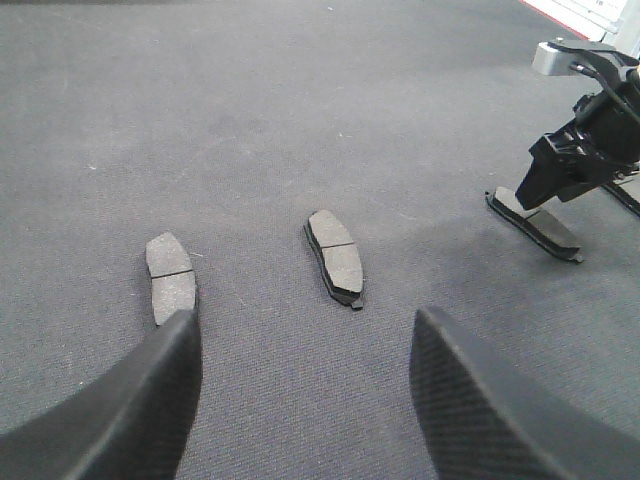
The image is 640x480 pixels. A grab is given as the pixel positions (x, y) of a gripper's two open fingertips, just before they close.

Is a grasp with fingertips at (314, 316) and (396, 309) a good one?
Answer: No

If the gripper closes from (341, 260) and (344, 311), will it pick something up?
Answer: No

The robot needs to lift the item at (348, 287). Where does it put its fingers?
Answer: [[305, 259], [364, 252]]

